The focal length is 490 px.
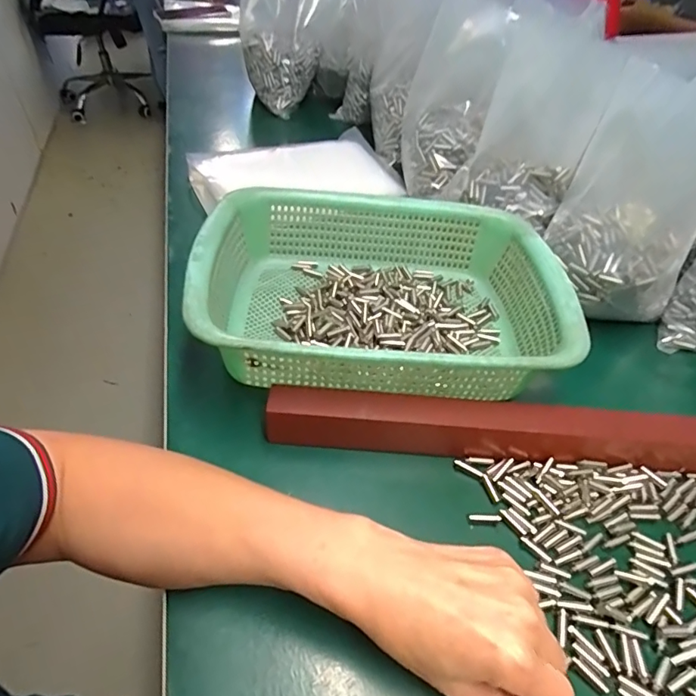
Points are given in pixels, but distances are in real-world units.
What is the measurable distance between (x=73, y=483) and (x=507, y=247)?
0.405 metres

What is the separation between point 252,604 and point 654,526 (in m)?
0.268

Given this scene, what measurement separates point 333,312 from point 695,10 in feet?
4.326

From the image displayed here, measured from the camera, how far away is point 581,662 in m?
0.267

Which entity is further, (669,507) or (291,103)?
(291,103)

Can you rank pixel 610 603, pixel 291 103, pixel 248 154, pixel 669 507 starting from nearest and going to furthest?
pixel 610 603 < pixel 669 507 < pixel 248 154 < pixel 291 103

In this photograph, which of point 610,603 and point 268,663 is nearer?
point 268,663

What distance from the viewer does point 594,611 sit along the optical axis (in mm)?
288

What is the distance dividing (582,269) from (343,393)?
255 millimetres

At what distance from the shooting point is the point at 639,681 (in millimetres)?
264

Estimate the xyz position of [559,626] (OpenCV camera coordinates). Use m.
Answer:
(0.122, 0.160, 0.282)

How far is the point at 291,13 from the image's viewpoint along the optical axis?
2.444 feet

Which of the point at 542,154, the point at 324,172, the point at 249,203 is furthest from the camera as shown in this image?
the point at 324,172

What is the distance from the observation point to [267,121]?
79.2cm

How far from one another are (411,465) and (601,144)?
1.082 ft

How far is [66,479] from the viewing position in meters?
0.273

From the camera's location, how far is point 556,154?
532mm

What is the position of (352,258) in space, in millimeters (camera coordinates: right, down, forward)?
(5, -93, 508)

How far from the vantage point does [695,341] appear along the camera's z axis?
18.12 inches

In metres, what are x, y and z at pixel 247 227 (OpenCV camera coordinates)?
(-0.094, -0.113, 0.460)

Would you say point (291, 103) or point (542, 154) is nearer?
point (542, 154)

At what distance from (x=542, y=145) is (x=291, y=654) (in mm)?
514

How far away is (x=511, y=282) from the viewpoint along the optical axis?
18.40 inches
